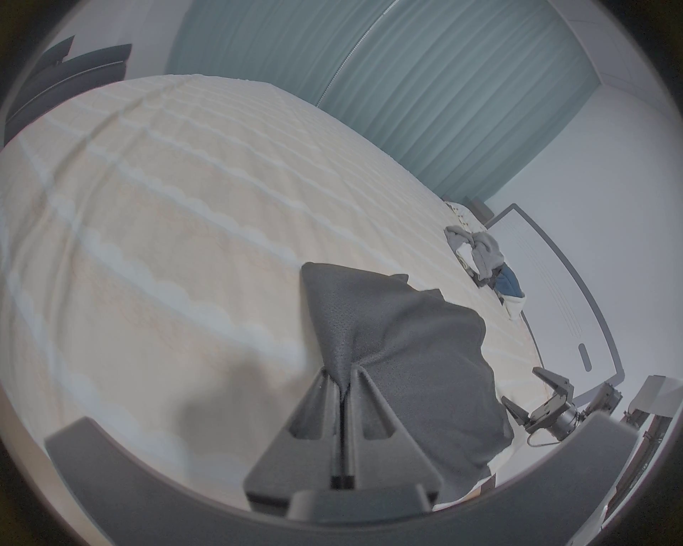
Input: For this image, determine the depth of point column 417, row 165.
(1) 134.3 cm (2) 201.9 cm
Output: 1
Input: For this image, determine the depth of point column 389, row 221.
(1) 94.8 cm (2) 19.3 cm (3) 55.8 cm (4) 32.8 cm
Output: 4
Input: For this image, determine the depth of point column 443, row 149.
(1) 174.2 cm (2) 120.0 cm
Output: 2
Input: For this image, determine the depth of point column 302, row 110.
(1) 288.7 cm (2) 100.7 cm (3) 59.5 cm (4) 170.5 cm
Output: 3
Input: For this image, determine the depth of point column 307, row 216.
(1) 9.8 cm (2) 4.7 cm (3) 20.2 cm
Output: 3
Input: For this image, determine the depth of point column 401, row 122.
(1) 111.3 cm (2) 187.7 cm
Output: 1
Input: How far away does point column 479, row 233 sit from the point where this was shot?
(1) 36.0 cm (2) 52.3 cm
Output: 2
